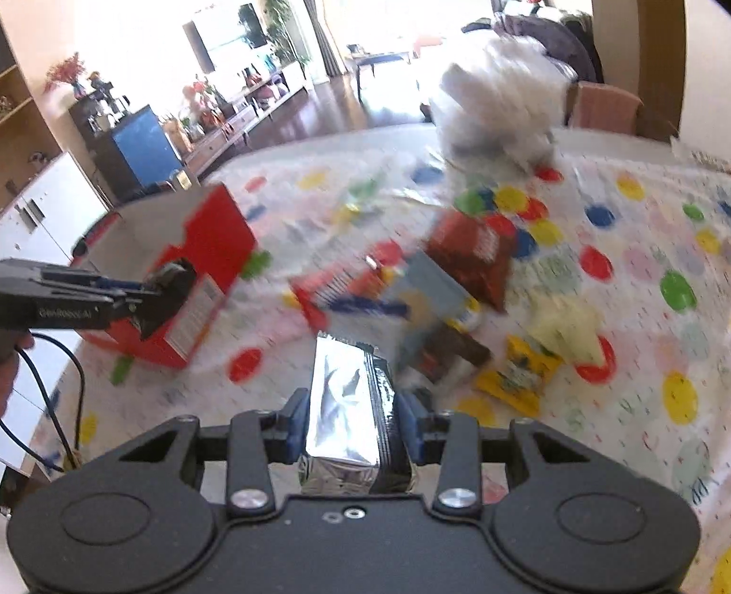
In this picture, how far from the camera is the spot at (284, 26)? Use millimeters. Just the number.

3409

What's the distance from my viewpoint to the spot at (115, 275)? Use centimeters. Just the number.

49.7

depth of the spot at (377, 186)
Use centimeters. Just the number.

49.7

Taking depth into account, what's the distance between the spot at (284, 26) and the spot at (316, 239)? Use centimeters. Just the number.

457.1

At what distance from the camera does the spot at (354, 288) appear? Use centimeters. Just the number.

31.8

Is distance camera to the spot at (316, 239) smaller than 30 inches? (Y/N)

Y

